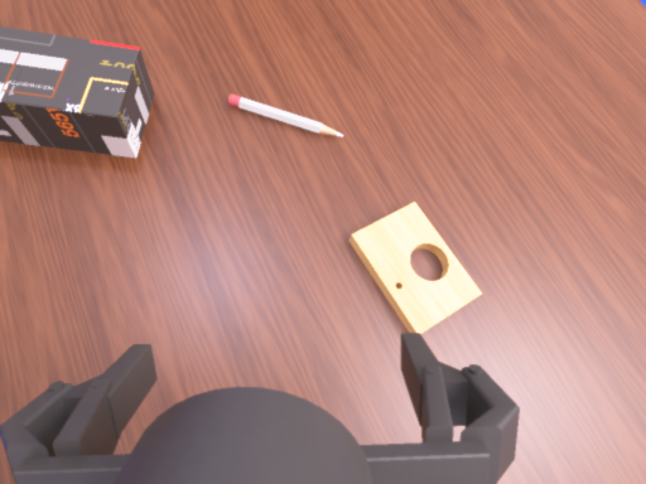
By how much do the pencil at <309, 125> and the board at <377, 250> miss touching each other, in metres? 0.081m
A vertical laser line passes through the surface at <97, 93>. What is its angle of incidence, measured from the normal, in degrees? 0°
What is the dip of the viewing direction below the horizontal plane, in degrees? 66°
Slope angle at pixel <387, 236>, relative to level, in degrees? 0°
